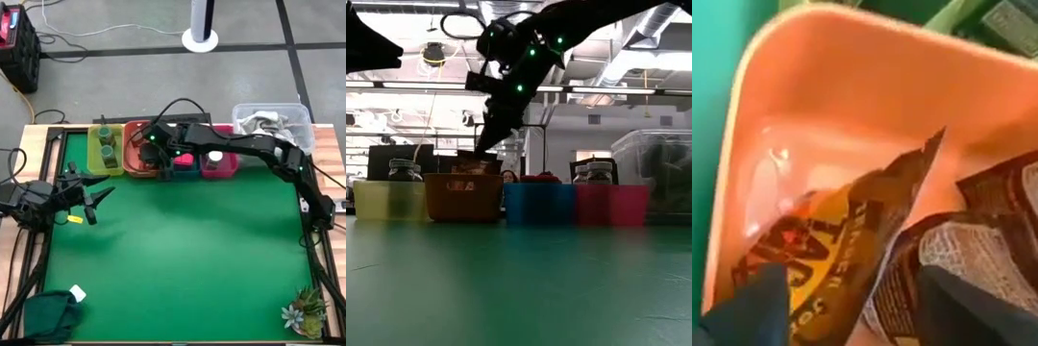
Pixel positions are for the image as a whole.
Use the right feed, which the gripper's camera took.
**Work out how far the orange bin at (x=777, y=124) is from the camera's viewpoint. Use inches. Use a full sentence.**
The range from the camera to the orange bin at (x=777, y=124) is 9.1 in.

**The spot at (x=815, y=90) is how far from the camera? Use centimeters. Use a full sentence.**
The estimated depth of the spot at (x=815, y=90) from the camera is 21.7 cm.

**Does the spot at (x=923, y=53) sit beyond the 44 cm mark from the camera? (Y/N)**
N.

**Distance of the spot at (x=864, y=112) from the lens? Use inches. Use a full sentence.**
Measured from the camera, the spot at (x=864, y=112) is 9.4 in away.

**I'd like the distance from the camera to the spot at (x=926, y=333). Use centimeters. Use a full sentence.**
Relative to the camera, the spot at (x=926, y=333) sits at a depth of 9.6 cm.

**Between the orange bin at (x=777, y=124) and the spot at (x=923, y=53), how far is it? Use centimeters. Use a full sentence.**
The distance from the spot at (x=923, y=53) to the orange bin at (x=777, y=124) is 7.6 cm.

